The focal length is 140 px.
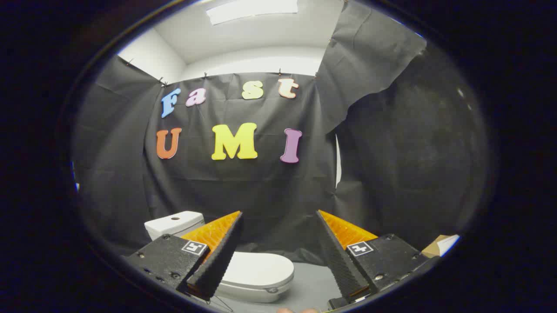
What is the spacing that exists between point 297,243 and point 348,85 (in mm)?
1508

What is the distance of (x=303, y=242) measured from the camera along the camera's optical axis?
1.08 meters

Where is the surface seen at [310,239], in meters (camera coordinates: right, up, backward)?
(0.260, -0.867, -1.074)

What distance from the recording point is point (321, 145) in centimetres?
111.8

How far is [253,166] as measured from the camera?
1131 millimetres

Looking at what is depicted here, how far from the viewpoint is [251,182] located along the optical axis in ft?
3.69

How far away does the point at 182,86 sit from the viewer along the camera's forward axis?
1101 mm

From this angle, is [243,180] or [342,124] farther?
[243,180]

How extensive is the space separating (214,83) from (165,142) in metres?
0.88

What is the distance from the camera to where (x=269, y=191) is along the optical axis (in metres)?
1.14

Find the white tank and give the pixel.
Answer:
(173, 223)

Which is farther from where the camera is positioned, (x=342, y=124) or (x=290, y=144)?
(x=290, y=144)

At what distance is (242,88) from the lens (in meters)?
1.20

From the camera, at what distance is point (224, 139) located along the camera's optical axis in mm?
1107

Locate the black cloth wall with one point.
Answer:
(270, 191)

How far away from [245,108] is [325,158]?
2.826ft

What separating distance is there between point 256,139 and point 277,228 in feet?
3.04

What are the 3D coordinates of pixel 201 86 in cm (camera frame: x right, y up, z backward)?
(-89.3, 91.2, -114.3)
